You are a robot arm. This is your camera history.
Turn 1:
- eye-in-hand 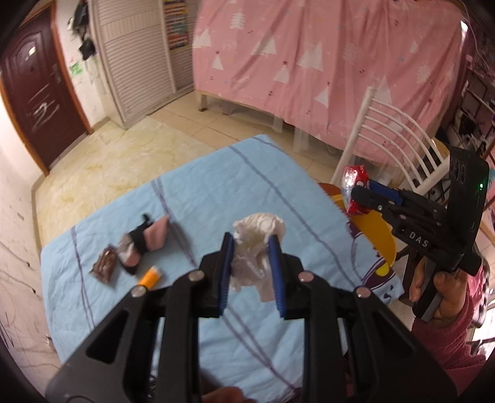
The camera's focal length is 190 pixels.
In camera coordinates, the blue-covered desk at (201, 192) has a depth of 0.305 meters.
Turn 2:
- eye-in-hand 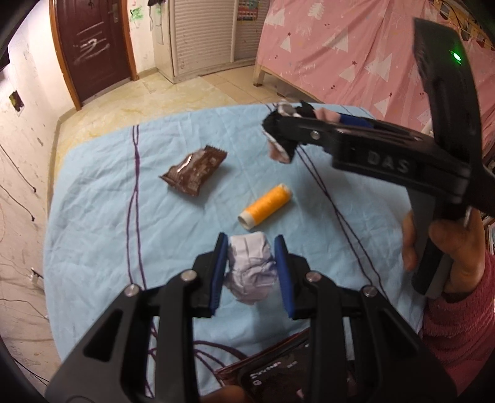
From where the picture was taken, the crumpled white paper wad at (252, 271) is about 0.094 meters away.
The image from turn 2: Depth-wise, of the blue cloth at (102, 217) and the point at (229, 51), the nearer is the blue cloth at (102, 217).
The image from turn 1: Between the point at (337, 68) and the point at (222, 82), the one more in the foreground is the point at (337, 68).
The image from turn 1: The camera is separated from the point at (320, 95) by 1.083 meters.
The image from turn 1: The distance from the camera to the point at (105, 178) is 1.283 meters.
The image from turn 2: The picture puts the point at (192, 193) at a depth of 0.171 meters.
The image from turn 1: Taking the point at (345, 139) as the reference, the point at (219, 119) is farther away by 0.582 meters.
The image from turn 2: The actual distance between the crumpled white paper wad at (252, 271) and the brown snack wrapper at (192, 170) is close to 0.118 meters.
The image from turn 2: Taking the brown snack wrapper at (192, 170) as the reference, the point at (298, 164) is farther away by 0.042 meters.
